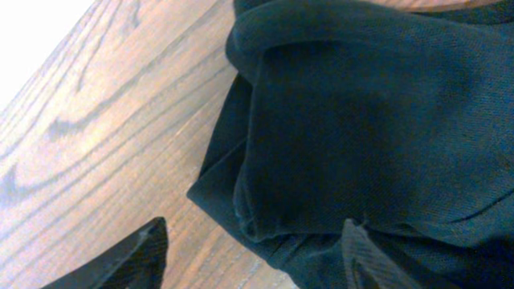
The left/right displacement of the black cloth near x=363, y=136 relative to the tool tip is 5.5 cm right.
Measured along the approach axis, the fingertips are short of the black cloth near x=363, y=136 by 5.1 cm.
Pointing the TCP at the black cloth near x=363, y=136 means moving it in the image up.
